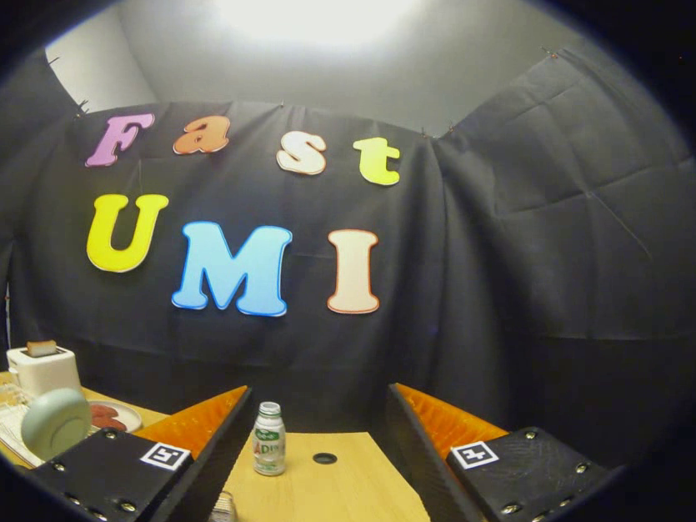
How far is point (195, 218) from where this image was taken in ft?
2.386

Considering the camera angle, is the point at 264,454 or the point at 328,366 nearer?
the point at 264,454

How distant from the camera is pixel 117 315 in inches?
23.00

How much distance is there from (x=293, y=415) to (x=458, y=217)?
2.946 ft

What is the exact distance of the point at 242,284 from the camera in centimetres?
72.9

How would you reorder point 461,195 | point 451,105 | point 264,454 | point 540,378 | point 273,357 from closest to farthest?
point 264,454 → point 540,378 → point 273,357 → point 461,195 → point 451,105

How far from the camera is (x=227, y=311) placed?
27.48 inches

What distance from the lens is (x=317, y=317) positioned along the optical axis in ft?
2.513

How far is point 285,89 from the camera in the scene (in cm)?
95.9

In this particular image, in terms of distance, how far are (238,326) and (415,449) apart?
708 mm

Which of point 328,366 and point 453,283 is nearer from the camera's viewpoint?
point 328,366

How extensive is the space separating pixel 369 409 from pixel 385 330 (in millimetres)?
299

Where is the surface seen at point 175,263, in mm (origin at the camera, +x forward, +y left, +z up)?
(682, 498, 3)

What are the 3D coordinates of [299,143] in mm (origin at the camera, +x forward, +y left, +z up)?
(893, 164, 489)

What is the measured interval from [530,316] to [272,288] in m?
0.703

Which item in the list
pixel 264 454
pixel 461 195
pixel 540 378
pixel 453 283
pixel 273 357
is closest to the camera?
pixel 264 454

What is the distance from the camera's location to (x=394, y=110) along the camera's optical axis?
3.520ft

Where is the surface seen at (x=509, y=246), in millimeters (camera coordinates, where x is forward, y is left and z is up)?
(669, -452, 56)

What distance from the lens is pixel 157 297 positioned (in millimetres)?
643

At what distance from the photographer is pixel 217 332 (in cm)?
67.5

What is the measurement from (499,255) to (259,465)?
81.7 cm

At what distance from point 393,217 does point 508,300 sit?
483mm

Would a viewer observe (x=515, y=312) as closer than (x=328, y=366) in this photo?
Yes
